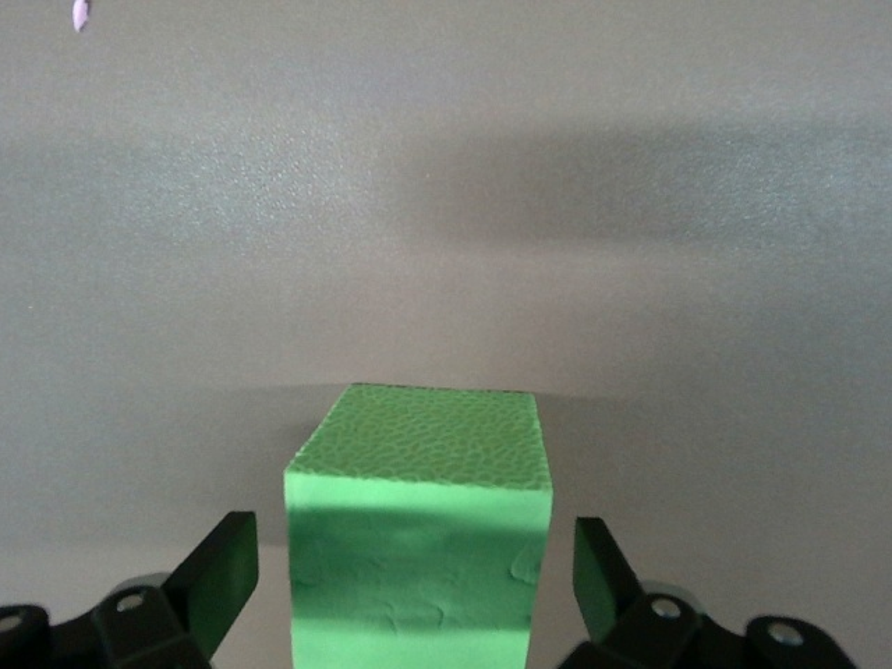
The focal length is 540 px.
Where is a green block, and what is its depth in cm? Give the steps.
Position in the image: (420, 487)
Edges: (289, 526), (547, 526)
Size in pixels = 547 - 289 = 258 px
Actual size ≈ 6.0 cm
Distance = focal length * actual size / size in pixels = 540 * 6.0 / 258 = 12.6 cm
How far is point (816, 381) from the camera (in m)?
0.17
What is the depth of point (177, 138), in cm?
16.2
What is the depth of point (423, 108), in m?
0.16
